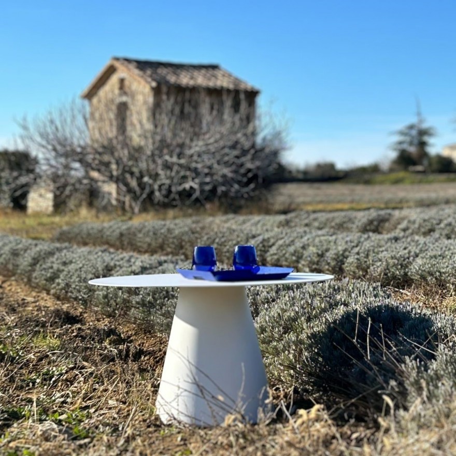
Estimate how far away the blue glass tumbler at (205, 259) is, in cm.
300.0
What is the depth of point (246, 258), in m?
2.977
